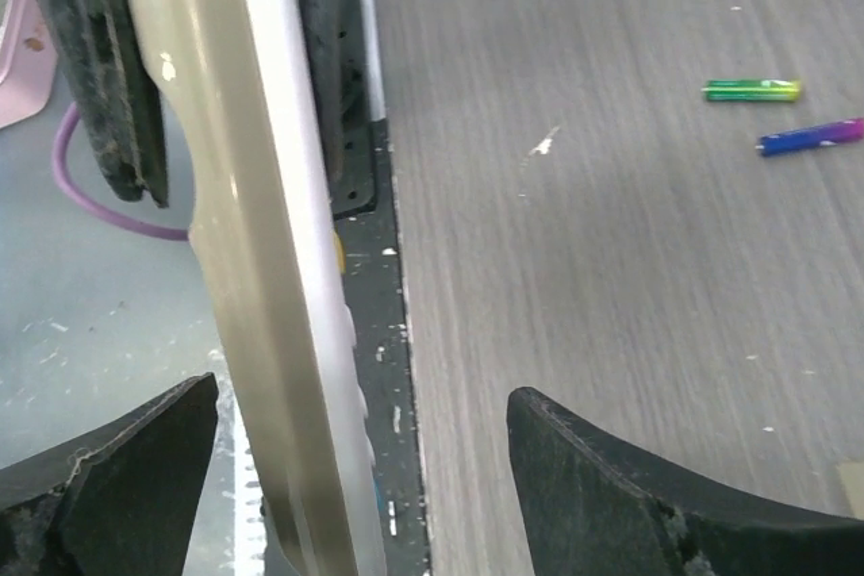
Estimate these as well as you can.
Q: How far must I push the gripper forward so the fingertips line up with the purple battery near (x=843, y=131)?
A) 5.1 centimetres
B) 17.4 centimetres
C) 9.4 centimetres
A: B)
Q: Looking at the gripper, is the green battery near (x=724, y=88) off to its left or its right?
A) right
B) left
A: A)
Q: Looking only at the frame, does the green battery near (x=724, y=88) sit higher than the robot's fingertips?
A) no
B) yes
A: B)
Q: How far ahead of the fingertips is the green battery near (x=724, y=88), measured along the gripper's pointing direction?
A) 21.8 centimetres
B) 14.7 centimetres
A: A)
